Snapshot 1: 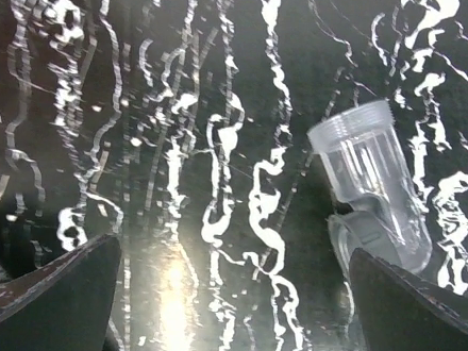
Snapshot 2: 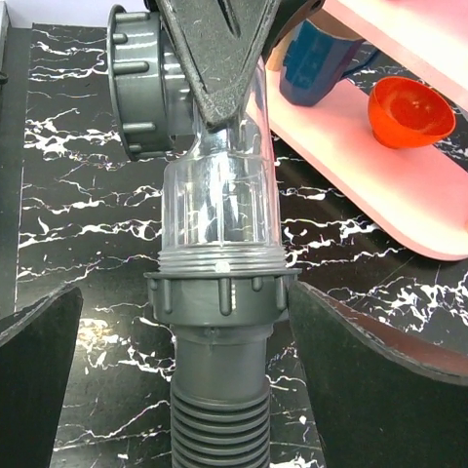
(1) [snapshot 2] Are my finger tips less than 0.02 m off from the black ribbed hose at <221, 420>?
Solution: No
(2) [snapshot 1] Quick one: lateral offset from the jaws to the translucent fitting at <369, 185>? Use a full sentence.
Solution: Centering the tool tip on the translucent fitting at <369, 185> calls for a sideways translation of 0.089 m to the right.
